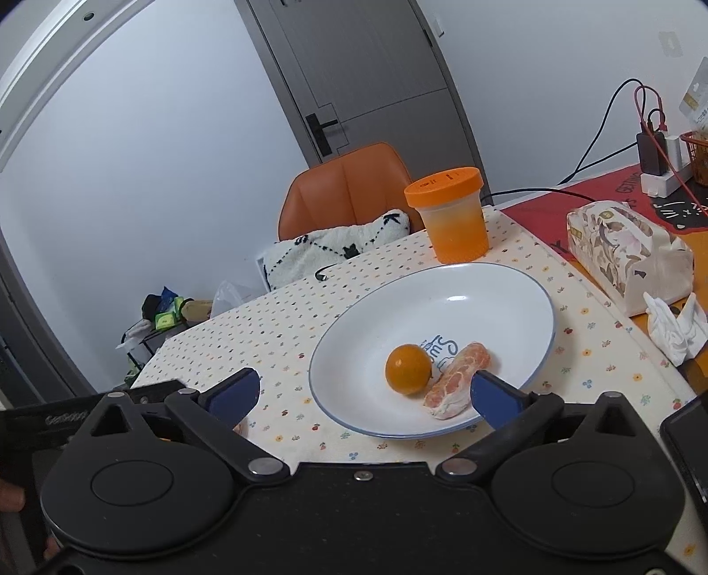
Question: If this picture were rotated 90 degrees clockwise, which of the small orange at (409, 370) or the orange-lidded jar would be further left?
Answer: the small orange

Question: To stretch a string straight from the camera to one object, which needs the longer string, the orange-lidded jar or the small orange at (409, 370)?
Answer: the orange-lidded jar

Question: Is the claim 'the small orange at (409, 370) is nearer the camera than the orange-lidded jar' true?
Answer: yes

